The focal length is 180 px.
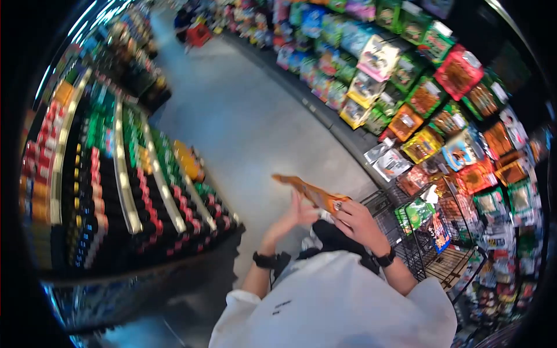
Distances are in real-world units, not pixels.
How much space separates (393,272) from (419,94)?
95.7 cm

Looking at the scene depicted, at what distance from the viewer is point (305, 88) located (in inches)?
65.39

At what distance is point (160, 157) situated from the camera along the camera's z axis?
3.213 feet

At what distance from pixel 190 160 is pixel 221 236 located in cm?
71.0

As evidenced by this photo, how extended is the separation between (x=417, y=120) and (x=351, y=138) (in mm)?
713

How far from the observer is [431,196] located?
2.496ft

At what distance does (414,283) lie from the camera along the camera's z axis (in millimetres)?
329

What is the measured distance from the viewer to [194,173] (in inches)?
51.61

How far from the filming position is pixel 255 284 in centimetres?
37.9

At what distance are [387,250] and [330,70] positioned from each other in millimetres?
1338

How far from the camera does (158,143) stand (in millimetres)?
1044

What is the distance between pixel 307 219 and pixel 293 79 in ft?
5.393

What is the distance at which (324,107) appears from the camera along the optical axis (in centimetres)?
161.7

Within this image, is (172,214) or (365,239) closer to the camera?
(365,239)

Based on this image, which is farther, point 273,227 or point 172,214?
point 172,214

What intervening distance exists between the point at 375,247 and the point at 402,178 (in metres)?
1.154

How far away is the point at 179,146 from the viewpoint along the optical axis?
4.562ft

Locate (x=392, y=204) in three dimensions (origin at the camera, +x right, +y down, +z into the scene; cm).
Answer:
(89.4, 23.3, 138.6)

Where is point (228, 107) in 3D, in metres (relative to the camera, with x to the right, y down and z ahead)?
(-0.647, -0.729, 1.667)

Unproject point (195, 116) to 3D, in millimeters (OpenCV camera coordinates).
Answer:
(-1016, -651, 1612)
